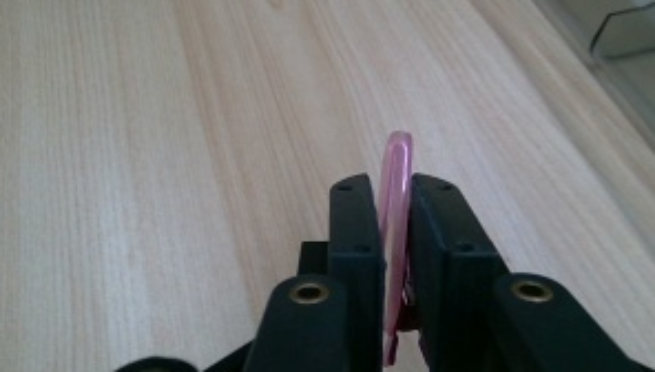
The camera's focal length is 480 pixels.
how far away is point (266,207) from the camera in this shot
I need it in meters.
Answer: The depth is 0.158 m.
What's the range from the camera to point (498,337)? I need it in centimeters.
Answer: Approximately 6.6 cm.
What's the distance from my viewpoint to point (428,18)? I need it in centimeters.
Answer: Approximately 20.5 cm.
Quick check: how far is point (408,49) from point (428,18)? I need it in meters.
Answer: About 0.022 m apart.
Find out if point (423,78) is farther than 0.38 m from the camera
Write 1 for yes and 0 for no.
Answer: 0
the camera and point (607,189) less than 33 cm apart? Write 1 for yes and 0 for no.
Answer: 1
